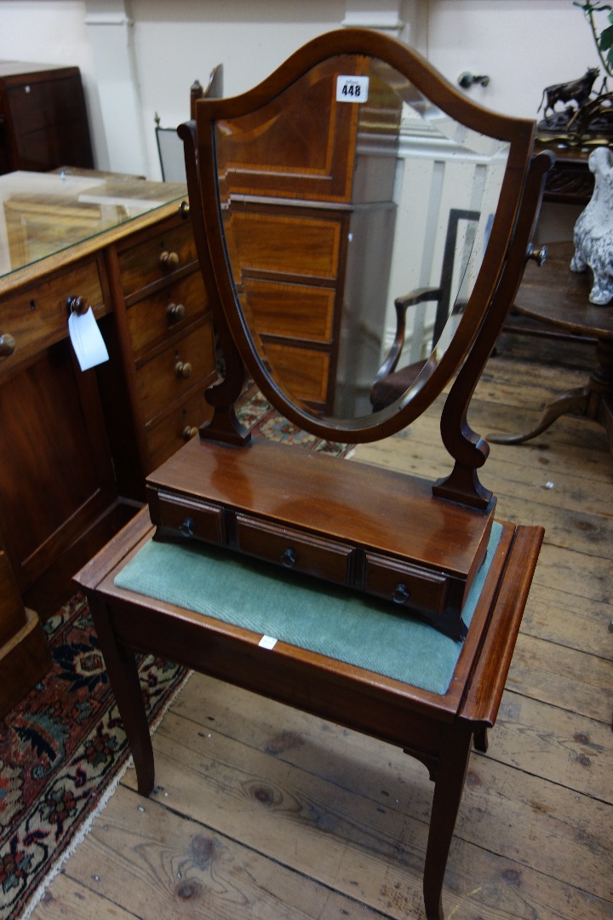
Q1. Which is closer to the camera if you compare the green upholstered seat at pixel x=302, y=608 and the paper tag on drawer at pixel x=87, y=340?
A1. The green upholstered seat

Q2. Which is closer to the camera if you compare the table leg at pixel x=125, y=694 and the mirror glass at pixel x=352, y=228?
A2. The mirror glass

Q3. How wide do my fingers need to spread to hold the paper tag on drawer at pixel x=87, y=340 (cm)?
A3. 5.0 centimetres

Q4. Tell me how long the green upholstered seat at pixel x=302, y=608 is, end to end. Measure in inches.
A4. 17.0 inches

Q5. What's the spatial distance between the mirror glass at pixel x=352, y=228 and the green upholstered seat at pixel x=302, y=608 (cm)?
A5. 47.9 centimetres

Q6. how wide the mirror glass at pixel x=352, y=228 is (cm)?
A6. 32.3 centimetres

